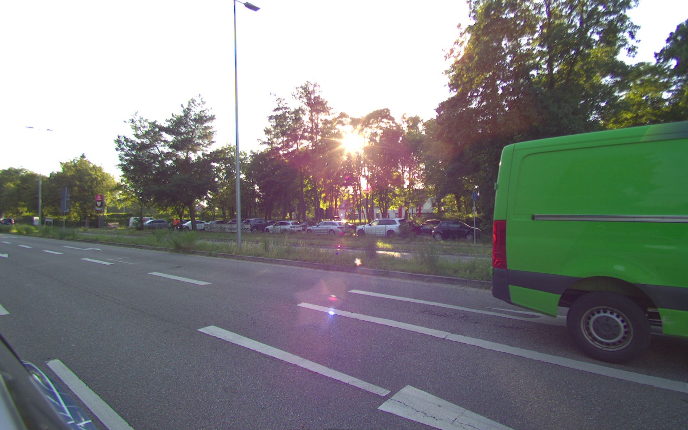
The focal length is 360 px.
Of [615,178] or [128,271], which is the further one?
[128,271]

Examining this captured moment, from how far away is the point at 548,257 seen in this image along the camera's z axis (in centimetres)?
392

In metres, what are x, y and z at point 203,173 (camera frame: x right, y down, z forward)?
(-15.17, -4.43, 40.20)

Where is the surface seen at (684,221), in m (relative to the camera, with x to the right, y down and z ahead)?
(3.12, 0.06, 3.22)

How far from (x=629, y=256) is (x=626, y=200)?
53 centimetres

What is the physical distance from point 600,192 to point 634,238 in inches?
20.4

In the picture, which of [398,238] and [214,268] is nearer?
[214,268]

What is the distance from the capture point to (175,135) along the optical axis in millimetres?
38635

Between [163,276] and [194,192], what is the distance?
110ft

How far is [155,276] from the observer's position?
9353 millimetres

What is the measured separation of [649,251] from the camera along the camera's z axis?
3.34 m

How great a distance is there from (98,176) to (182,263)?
69974 millimetres

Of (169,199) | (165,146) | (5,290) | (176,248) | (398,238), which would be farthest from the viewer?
(169,199)

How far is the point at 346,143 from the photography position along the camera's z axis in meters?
45.9

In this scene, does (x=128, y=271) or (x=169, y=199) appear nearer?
(x=128, y=271)

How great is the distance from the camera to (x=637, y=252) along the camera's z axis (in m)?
3.45

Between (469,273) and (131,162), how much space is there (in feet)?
130

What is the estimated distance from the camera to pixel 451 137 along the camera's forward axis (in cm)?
2237

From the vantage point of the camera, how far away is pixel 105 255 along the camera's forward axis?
15.5 m

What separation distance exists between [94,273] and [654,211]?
39.2 feet

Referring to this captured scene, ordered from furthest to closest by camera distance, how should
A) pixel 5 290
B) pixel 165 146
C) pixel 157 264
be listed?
pixel 165 146, pixel 157 264, pixel 5 290

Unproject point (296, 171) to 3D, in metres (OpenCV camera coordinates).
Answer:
(-5.59, -5.56, 47.76)

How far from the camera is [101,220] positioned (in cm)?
6216
